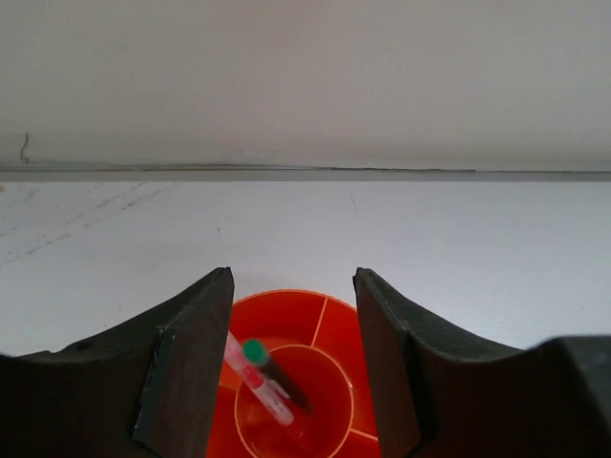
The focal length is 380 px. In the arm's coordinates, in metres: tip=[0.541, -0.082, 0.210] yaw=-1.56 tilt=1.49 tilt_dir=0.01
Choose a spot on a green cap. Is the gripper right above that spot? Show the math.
Green cap: at (255, 352)
Spot straight below the gripper: (280, 384)
Gap right in the picture ≈ -0.015 m
Gap up in the picture ≈ -0.016 m, after correcting for the viewing angle (in raw pixels, the point is above the landing spot)
Picture right, in the arm's axes = (cos(yaw), sin(yaw)) = (cos(-1.56), sin(-1.56)) = (0.011, -1.000)
Picture up, in the arm's axes = (-sin(yaw), cos(yaw)) = (1.000, 0.011)
Move = gap right · picture right + gap up · picture up = -0.015 · (0.011, -1.000) + (-0.016) · (1.000, 0.011) = (-0.016, 0.015) m
New position = tip + move = (0.541, -0.082) + (-0.016, 0.015) = (0.525, -0.067) m
Distance to move = √((-0.016)² + 0.015²) = 0.022 m
Lined up (within 0.02 m)? 0.022 ≥ 0.02, so no
